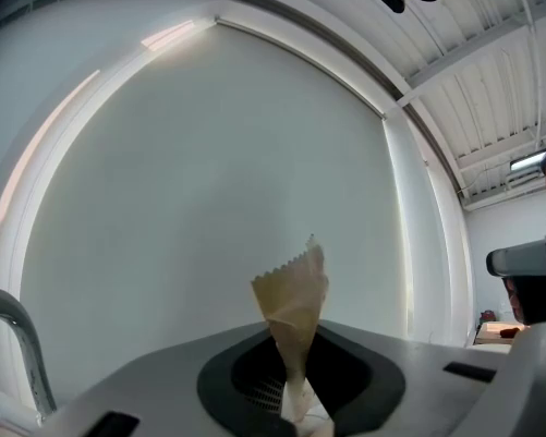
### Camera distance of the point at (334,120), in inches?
33.5 in, roughly.

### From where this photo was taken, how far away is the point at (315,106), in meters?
Somewhere near 0.810 m.

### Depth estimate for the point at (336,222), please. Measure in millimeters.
Roughly 598 mm.

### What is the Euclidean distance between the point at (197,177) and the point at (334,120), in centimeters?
About 82.8 cm apart.

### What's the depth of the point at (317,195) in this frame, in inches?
About 23.4 in from the camera.

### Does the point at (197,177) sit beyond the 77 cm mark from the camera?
no

